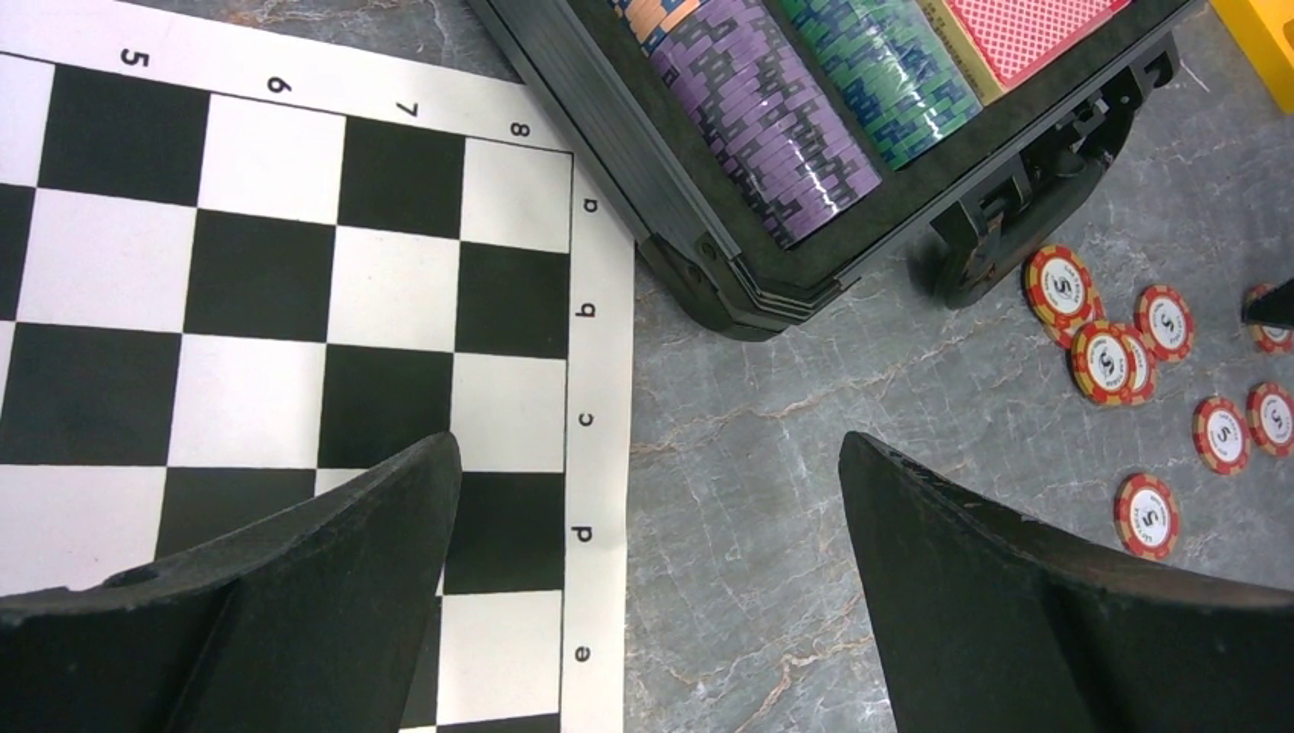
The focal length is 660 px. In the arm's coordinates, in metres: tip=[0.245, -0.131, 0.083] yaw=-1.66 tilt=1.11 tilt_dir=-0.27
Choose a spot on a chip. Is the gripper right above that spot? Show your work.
Chip: at (1219, 435)
Going straight down, the gripper lands at: (574, 467)
Gap right in the picture: about 0.336 m
Gap up in the picture: about 0.019 m
Picture right, in the arm's axes = (cos(yaw), sin(yaw)) = (cos(-1.66), sin(-1.66)) = (-0.089, -0.996)
Picture up, in the arm's axes = (-sin(yaw), cos(yaw)) = (0.996, -0.089)
Move = gap right * picture right + gap up * picture up = 0.336 * (-0.089, -0.996) + 0.019 * (0.996, -0.089) = (-0.011, -0.336) m
Target = tip + move = (0.245, -0.131) + (-0.011, -0.336) = (0.234, -0.467) m
Length of the move = sqrt((-0.011)^2 + (-0.336)^2) = 0.336 m
Lined up (within 0.02 m)? 0.336 >= 0.02, so no
